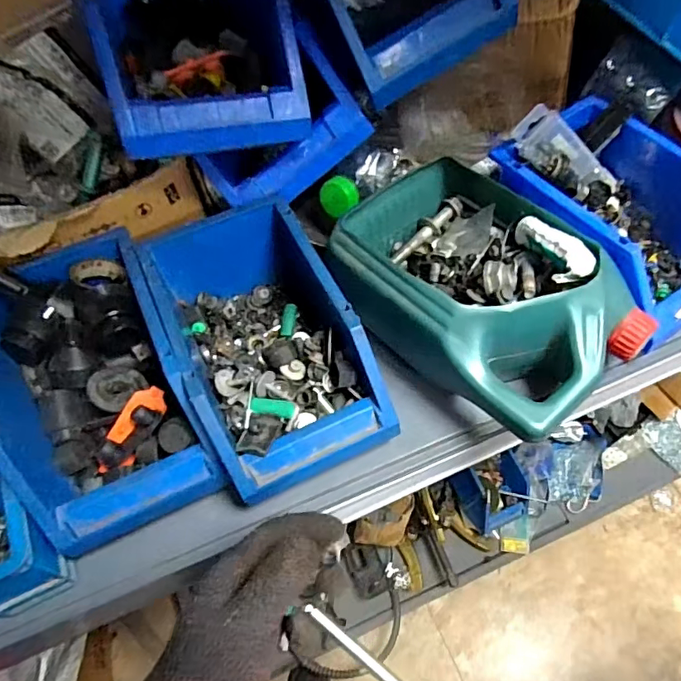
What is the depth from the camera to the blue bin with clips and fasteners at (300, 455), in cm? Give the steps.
Edge pixels: (205, 220), (325, 472)
True size across the view ≈ 26.1 cm
Apparent size = √((325 − 205)² + (472 − 220)²) = 279 px
Focal length ≈ 520 px
Depth = focal length × true size ÷ apparent size = 520 × 26.1 ÷ 279 = 48.6 cm
